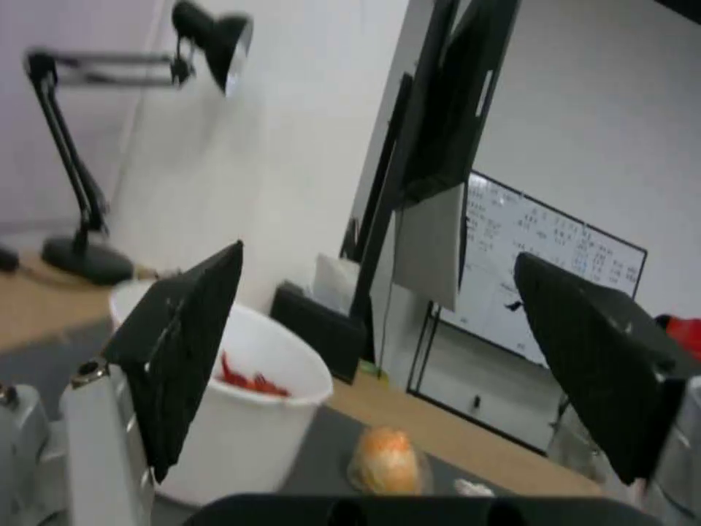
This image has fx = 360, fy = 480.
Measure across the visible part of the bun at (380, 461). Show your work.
Physical size ≈ 10.1 cm
Edges: (350, 461), (426, 461)
Size in the image = 426 − 350 = 76 px
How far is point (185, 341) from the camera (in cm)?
8.8
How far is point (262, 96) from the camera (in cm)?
84.2
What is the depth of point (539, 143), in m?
3.012
